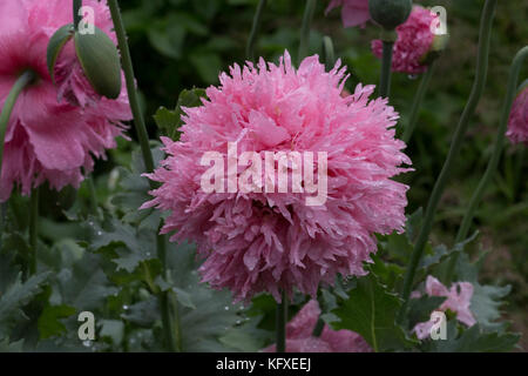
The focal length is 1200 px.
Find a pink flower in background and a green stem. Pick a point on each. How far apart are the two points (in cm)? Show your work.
Pink flower in background: at (284, 219), depth ≈ 43.4 cm
Green stem: at (167, 301), depth ≈ 56.1 cm
Gap across the image ≈ 6.7 cm
Depth gap = 56.1 - 43.4 = 12.7 cm
Straight-line distance = √(gap across the image² + depth gap²) = √(6.7² + 12.7²) = 14.4 cm
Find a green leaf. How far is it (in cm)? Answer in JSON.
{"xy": [205, 304], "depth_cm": 59.6}
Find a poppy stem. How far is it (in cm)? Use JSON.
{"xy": [33, 229], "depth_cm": 56.1}
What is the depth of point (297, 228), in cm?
42.7
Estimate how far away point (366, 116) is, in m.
0.437
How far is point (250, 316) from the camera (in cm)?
62.0
